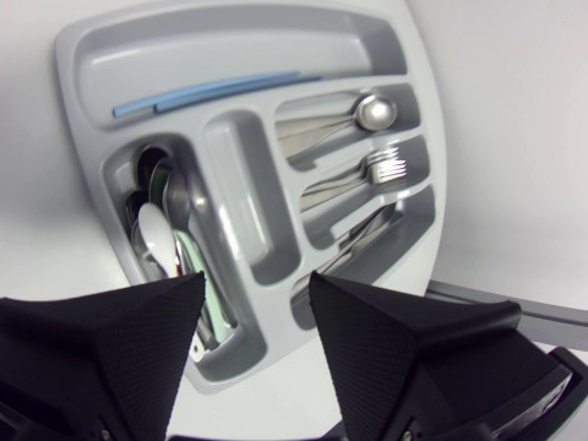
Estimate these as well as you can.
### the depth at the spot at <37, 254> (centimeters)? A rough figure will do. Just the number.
12

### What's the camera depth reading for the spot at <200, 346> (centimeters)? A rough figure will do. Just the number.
20

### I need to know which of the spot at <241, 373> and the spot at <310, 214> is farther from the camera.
spot at <310, 214>

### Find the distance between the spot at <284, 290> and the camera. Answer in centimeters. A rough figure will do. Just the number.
21

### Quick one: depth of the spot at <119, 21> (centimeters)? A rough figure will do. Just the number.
11

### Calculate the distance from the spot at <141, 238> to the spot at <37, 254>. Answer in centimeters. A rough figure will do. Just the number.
8

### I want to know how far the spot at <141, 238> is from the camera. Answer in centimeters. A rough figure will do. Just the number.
15

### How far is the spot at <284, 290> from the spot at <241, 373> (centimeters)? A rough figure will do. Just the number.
8

